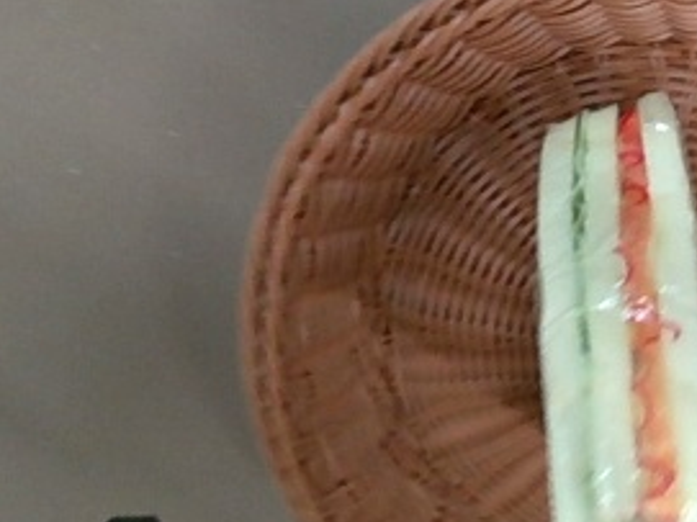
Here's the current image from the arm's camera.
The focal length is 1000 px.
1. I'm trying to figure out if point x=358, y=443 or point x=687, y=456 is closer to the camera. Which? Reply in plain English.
Point x=687, y=456, I think.
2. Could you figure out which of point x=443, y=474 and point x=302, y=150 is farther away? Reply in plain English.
I'd go with point x=443, y=474.
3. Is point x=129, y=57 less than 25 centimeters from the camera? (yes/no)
No.
